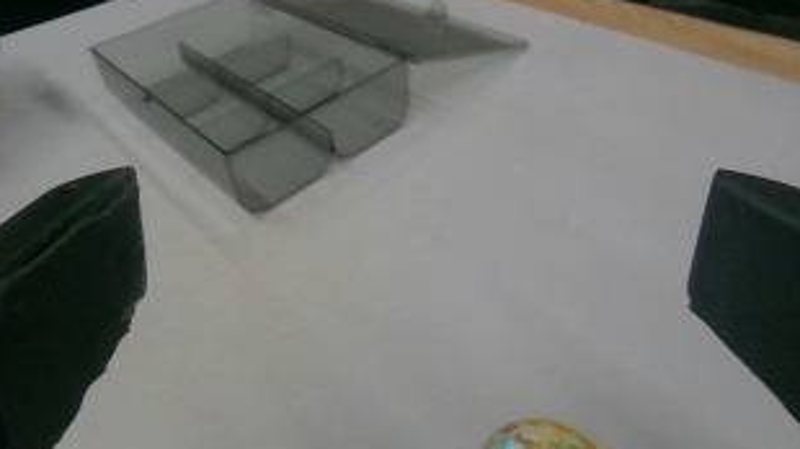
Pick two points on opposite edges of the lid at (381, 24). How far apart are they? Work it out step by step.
Actual size ≈ 18.0 cm
Edge pixels: (285, 11), (528, 45)
Size in the image = √((528 - 285)² + (45 - 11)²) = 245 px
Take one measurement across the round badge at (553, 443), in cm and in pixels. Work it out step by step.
Actual size ≈ 3.4 cm
Edge pixels: (489, 443), (592, 443)
Size in the image = 592 - 489 = 103 px
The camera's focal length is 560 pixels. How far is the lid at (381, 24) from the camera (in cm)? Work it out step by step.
Distance from the camera = focal length × actual size / size in the image = 560 × 18.0 / 245 = 41.1 cm
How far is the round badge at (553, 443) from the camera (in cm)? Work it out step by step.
Distance from the camera = focal length × actual size / size in the image = 560 × 3.4 / 103 = 18.5 cm
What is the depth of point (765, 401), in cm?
19.4
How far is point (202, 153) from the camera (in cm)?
29.6
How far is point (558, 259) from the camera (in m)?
0.253
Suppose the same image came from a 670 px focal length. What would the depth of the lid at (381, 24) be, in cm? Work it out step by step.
Distance from the camera = focal length × actual size / size in the image = 670 × 18.0 / 245 = 49.2 cm
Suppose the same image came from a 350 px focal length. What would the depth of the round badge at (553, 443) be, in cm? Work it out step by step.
Distance from the camera = focal length × actual size / size in the image = 350 × 3.4 / 103 = 11.6 cm
